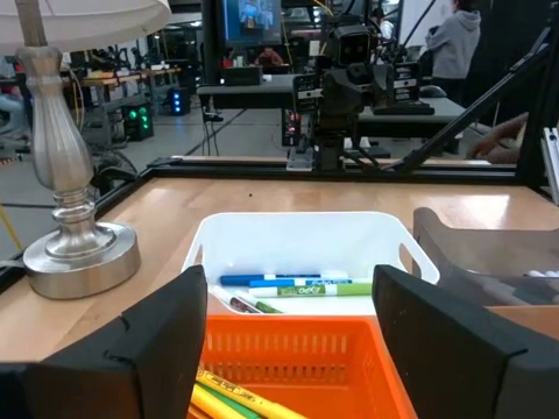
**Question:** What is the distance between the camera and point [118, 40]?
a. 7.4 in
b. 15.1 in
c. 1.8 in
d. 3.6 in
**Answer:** b

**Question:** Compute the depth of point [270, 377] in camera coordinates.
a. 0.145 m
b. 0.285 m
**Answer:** b

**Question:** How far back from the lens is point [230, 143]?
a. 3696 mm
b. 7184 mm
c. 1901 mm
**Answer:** a

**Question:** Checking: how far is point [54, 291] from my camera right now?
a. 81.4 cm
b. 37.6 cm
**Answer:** b

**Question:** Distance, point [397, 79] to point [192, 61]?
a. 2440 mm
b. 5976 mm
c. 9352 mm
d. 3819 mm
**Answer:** b

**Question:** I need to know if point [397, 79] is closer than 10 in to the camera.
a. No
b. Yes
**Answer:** a

